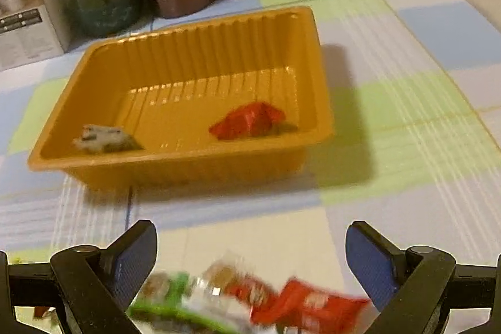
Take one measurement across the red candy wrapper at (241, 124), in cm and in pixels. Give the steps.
Physical size ≈ 7.2 cm
Endpoints: (212, 134), (281, 111)
Apparent size = √((281 − 212)² + (134 − 111)²) = 73 px
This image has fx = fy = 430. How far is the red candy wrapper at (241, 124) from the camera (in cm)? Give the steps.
Distance = focal length × physical size ÷ apparent size = 430 × 7.2 ÷ 73 = 42.4 cm
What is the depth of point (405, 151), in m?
0.375
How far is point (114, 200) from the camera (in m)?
0.395
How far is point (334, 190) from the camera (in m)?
0.358
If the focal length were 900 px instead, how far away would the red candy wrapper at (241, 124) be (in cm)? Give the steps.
Distance = focal length × physical size ÷ apparent size = 900 × 7.2 ÷ 73 = 88.8 cm
